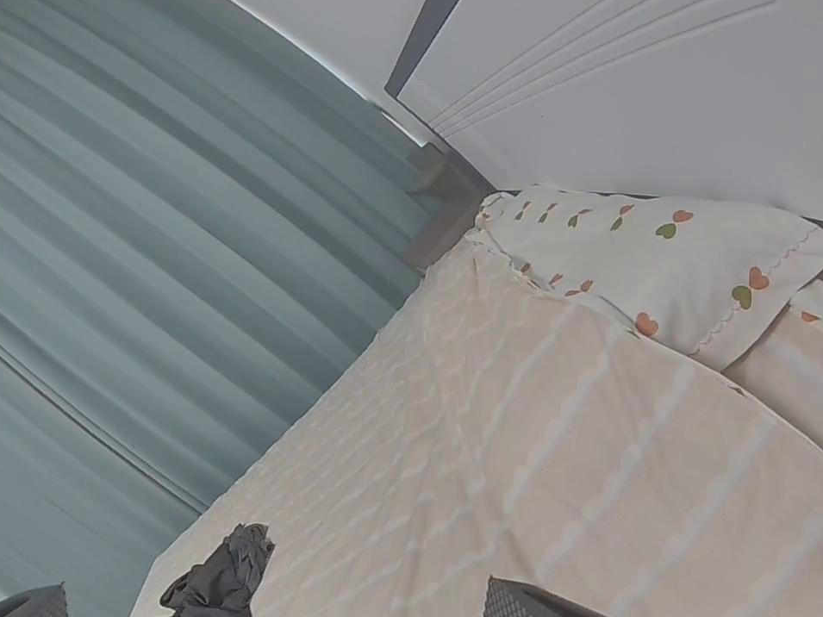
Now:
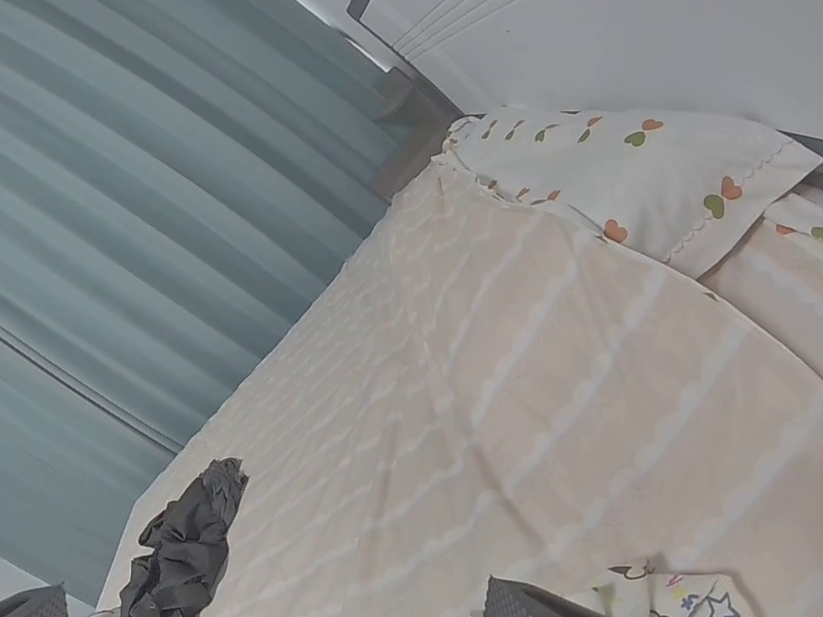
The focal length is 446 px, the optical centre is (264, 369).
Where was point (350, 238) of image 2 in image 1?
[382, 307]
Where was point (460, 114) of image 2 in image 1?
[493, 189]
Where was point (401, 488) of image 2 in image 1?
[430, 568]
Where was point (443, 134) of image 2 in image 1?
[476, 208]
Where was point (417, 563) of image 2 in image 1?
out of view
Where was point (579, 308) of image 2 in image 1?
[610, 401]
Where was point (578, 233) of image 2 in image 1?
[611, 327]
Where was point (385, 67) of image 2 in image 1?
[420, 143]
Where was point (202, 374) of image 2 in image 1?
[231, 435]
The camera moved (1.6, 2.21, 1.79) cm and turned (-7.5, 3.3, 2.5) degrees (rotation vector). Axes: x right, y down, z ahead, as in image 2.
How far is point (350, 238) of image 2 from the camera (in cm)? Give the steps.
Match in image 1: (382, 307)
Lens distortion: small
Without the rotation = (382, 307) rotated by (7.5, -3.3, -2.5) degrees = (354, 243)
Parallax in y = 243 - 238 = 5 px, too small to triangulate
Depth ≈ 158.1 cm
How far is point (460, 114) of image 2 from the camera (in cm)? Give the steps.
Match in image 1: (493, 189)
Lens distortion: too large to triangulate
Depth ≈ 108.2 cm
